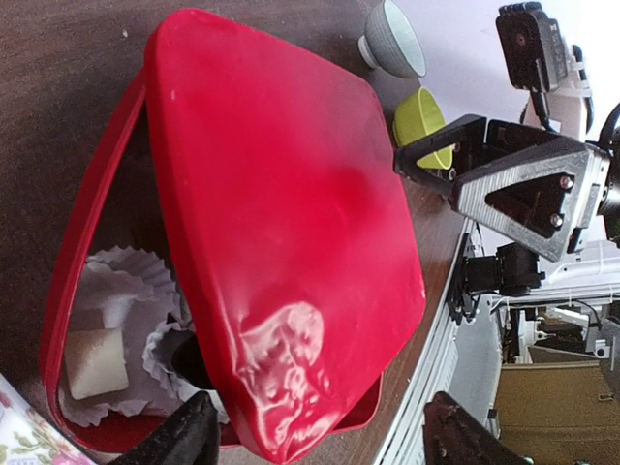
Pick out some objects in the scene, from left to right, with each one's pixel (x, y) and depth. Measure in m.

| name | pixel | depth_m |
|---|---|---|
| white square block | [94, 359] | 0.104 |
| white crumpled paper | [133, 291] | 0.124 |
| white crumpled paper | [161, 344] | 0.129 |
| white bowl | [389, 42] | 0.313 |
| black object | [532, 42] | 0.130 |
| black object | [542, 109] | 0.157 |
| black object | [589, 106] | 0.138 |

